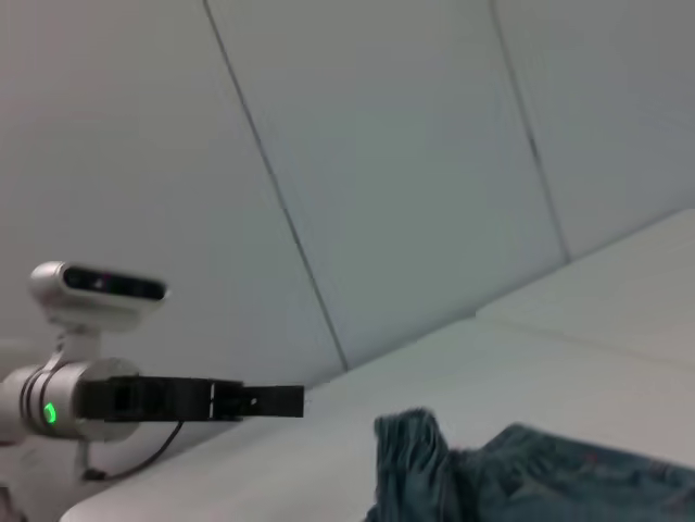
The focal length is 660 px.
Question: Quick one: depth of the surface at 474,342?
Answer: ~34.0 in

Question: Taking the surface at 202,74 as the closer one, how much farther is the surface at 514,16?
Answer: ~5.0 in

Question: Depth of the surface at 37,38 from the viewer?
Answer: ~30.3 in

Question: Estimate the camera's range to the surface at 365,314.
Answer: ~37.2 in

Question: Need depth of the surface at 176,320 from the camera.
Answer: ~33.8 in

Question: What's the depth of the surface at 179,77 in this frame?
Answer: ~32.6 in

